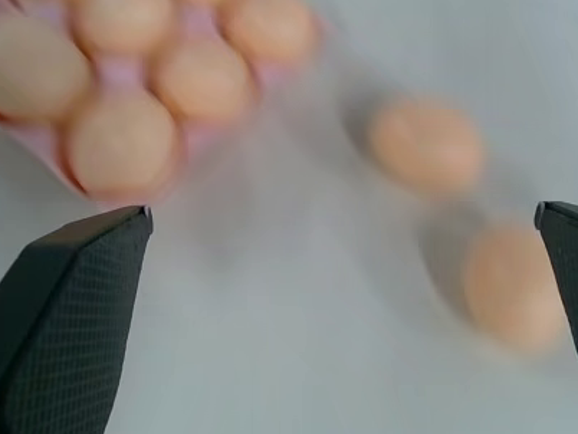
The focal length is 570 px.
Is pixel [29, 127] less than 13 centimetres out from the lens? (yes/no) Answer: No
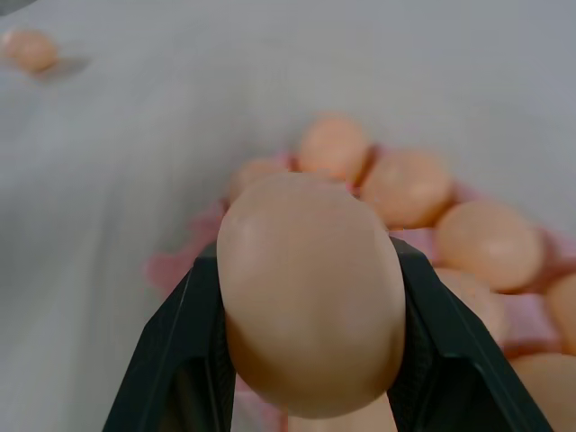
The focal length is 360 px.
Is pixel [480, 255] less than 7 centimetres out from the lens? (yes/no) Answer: No
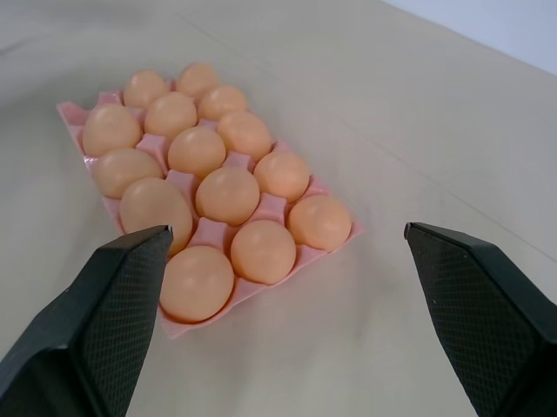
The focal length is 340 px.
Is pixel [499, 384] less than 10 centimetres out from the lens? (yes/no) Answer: Yes
